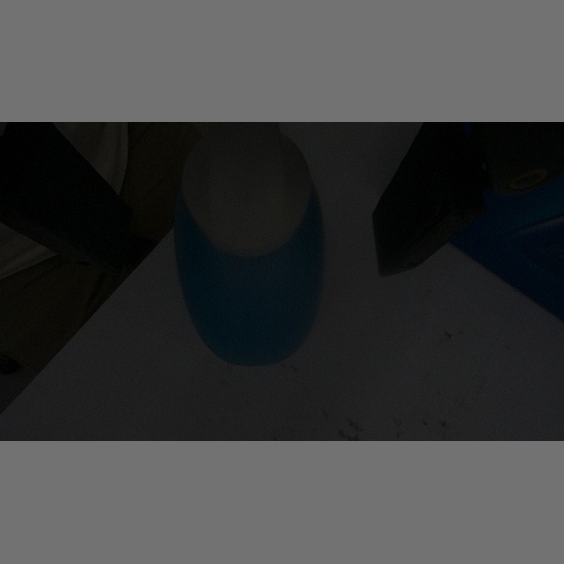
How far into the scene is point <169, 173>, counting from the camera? Approximately 36.6 cm
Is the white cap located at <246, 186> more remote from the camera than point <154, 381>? No
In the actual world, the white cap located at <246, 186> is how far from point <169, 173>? Approximately 35.2 cm
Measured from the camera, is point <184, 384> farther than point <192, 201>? Yes
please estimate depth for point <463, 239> Approximately 26.4 cm
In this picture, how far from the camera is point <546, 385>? Approximately 25.9 cm
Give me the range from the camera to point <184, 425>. Approximately 22.8 cm
